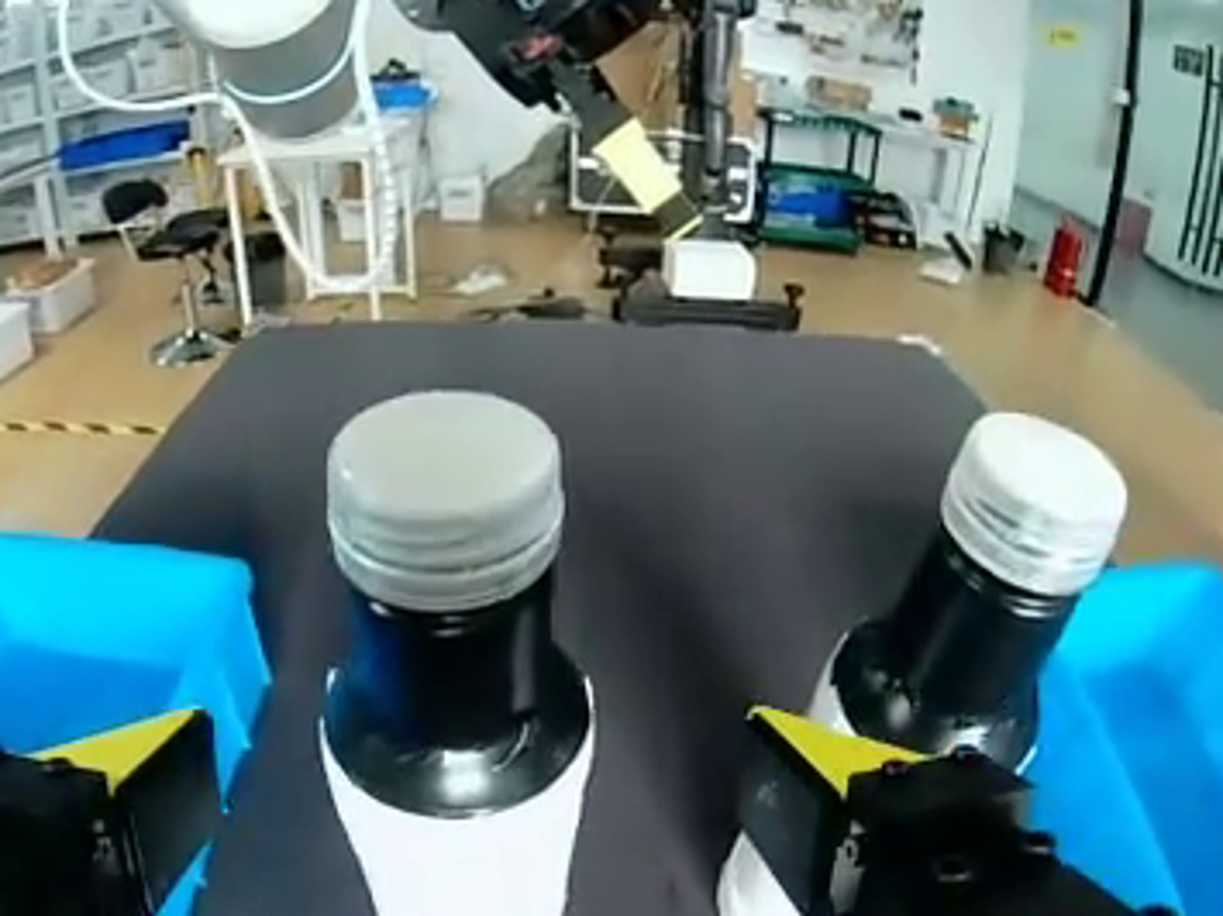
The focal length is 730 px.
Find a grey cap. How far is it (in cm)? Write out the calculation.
Location: (449, 497)
Opposite edges: (329, 502), (563, 502)
Size in the image = 563 - 329 = 234 px
Physical size ≈ 3.7 cm
Depth = focal length * physical size / size in the image = 730 * 3.7 / 234 = 11.5 cm
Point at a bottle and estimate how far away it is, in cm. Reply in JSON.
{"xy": [456, 711], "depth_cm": 12.7}
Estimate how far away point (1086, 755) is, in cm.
20.0
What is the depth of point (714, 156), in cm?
223.2
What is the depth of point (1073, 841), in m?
0.195
